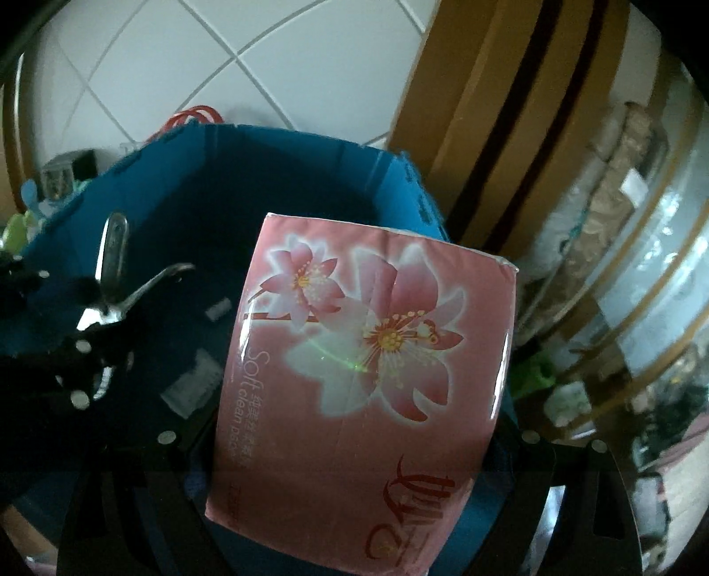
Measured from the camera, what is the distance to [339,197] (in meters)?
0.464

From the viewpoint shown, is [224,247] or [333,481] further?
[224,247]

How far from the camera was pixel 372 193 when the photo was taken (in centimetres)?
45.6

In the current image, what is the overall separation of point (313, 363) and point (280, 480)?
0.126 feet

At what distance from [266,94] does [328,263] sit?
0.691 meters

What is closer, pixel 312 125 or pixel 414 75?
pixel 414 75

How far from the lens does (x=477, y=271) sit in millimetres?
82

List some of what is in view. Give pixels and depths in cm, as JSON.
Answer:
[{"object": "blue box", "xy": [275, 150], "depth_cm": 39.4}]

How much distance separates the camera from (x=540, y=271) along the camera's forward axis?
635mm

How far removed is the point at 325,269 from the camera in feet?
0.270

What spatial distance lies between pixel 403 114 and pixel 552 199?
44.8 centimetres

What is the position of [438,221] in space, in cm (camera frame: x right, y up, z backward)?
(8.2, 7.0, -24.2)

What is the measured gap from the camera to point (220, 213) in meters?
0.469

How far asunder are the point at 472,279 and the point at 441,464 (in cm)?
5.9

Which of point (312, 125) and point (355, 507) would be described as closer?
point (355, 507)

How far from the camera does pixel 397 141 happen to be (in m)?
0.535

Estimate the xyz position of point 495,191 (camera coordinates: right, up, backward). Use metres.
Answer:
(0.351, 0.255, -0.562)

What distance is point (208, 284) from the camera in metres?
0.426
